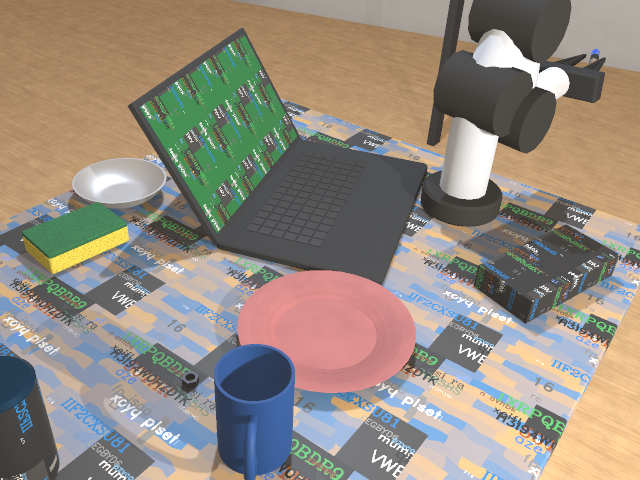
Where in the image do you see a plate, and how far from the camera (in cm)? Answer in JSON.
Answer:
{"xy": [331, 329], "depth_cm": 77.9}

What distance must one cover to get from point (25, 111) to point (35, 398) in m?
2.653

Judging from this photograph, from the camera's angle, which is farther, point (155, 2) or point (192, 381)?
point (155, 2)

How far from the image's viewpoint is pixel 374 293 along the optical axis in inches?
32.46

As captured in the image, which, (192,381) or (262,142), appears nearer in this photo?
(192,381)

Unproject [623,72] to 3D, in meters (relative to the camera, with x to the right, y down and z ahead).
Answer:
(1.727, -0.953, 3.710)

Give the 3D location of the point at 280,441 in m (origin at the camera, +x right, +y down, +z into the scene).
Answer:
(-0.036, 0.186, 0.602)

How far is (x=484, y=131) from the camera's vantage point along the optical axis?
92.1cm

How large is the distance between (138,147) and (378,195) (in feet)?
6.077

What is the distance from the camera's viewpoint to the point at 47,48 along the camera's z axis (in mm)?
3529

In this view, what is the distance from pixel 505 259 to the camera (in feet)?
2.820

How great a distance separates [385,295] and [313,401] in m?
0.186

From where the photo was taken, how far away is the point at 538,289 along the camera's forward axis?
811mm

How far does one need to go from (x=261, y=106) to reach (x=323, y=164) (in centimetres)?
14.1

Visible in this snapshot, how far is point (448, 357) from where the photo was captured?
2.483 ft

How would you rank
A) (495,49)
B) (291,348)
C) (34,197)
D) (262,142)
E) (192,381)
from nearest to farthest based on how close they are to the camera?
(192,381) < (291,348) < (495,49) < (262,142) < (34,197)

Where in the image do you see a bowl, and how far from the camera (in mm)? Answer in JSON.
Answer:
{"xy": [119, 182], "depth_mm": 1031}

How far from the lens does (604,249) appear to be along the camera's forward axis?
891 mm

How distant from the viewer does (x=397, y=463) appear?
24.96 inches
